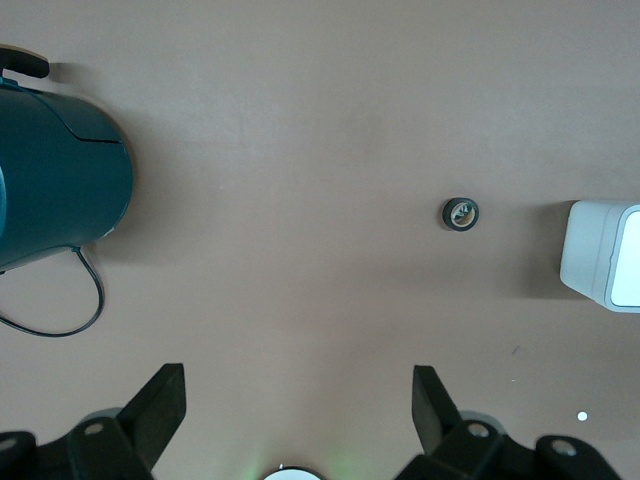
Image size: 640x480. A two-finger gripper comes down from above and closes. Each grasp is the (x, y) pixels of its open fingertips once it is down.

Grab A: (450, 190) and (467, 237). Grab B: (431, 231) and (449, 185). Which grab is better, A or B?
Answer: A

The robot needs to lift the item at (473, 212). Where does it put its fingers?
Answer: [[449, 234], [468, 192]]

